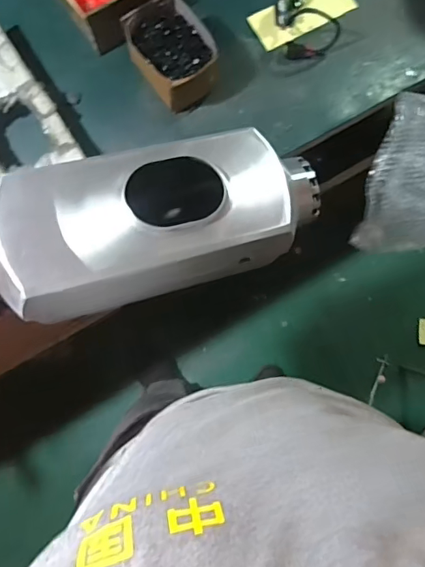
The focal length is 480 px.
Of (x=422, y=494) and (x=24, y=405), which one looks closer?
(x=422, y=494)

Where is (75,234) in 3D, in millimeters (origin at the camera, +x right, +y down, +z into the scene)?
(-131, -47, 458)

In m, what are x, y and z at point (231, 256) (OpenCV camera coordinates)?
(0.022, -0.031, 0.538)

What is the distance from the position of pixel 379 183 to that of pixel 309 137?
21.9 cm

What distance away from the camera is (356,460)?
0.917ft

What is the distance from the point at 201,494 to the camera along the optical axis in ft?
0.835

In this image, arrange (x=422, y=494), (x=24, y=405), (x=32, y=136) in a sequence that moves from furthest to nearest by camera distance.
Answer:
(x=24, y=405)
(x=32, y=136)
(x=422, y=494)

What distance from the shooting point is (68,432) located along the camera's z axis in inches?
57.42

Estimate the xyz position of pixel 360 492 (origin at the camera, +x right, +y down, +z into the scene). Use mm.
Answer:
(73, 102, 244)

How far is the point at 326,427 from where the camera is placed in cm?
34.4

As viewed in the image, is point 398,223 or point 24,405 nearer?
point 398,223

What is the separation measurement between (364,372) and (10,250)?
121.5cm

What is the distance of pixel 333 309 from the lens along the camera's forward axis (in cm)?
146.4

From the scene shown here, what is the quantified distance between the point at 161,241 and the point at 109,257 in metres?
0.053

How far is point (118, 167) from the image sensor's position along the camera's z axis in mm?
484

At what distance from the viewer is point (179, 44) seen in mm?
760

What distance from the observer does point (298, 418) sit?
35.7 centimetres

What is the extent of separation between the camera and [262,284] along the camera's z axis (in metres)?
1.489

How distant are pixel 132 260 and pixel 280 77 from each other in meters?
0.508

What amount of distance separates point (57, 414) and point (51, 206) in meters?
1.122

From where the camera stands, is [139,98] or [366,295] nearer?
[139,98]

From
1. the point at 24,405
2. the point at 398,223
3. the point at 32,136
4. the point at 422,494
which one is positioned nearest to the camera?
the point at 422,494

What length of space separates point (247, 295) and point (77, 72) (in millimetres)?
852
